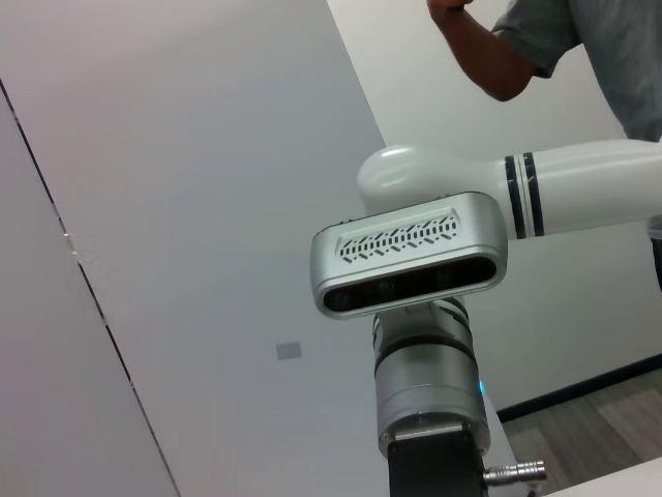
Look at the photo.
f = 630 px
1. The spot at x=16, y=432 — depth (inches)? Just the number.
27.5
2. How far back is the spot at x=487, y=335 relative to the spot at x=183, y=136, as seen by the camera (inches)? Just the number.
77.5
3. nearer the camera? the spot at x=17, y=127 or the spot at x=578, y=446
spot at x=17, y=127
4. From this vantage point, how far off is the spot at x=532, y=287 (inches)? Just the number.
106.1
